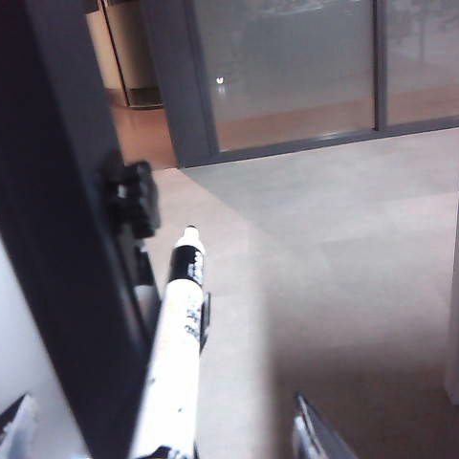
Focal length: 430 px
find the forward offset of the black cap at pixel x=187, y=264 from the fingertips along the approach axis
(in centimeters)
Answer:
7.4
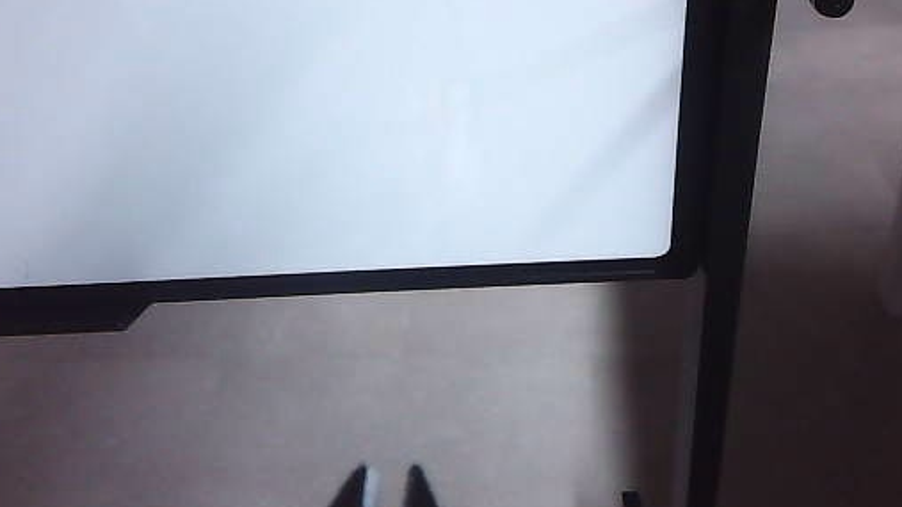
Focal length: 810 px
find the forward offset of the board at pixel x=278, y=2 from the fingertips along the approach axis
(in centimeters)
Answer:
30.7
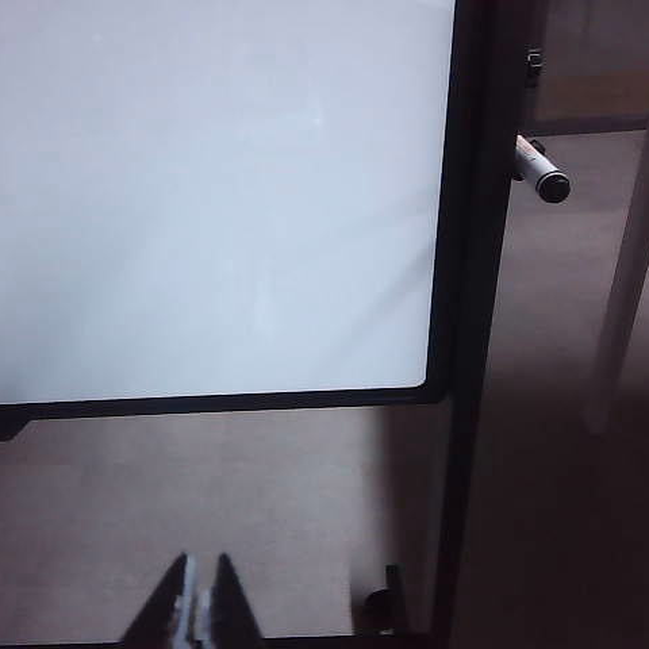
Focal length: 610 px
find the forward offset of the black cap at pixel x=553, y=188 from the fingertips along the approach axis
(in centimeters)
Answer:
26.8
